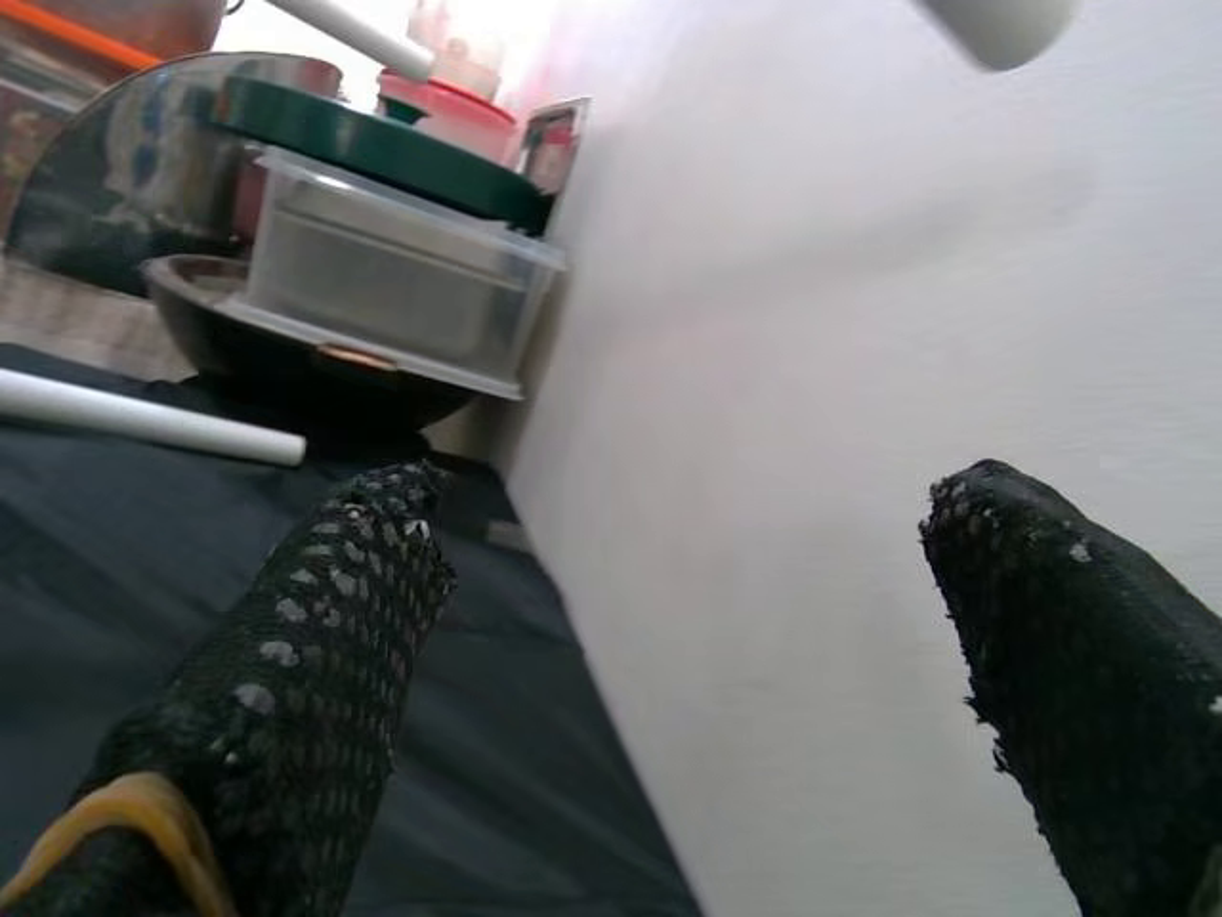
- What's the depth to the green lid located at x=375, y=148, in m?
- 0.675m
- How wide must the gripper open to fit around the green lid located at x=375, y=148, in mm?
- 52mm
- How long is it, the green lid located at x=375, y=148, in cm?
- 31.8cm
